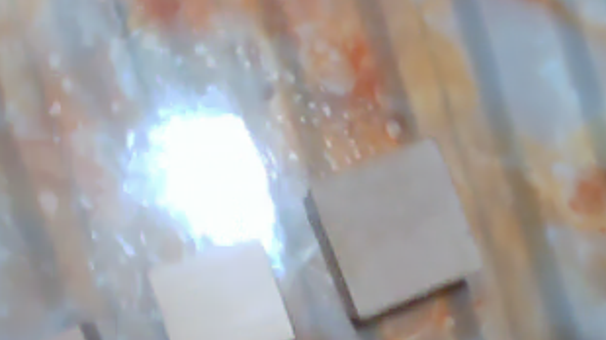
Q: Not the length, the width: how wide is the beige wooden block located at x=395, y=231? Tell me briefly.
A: About 58 mm.
